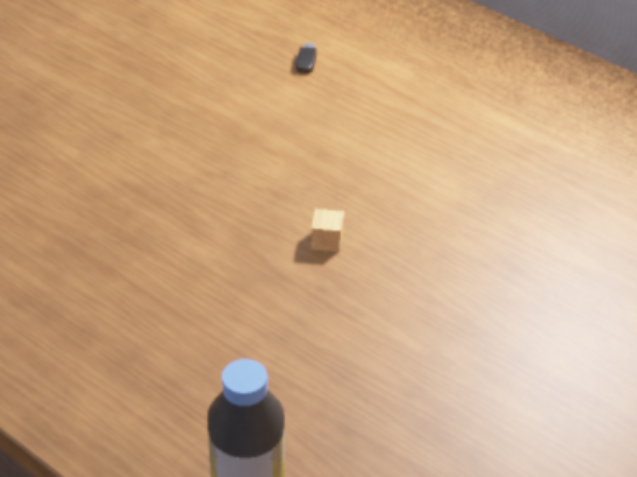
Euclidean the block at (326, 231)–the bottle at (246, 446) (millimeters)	309
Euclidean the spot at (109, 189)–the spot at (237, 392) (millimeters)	410
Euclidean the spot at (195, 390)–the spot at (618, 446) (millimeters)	333
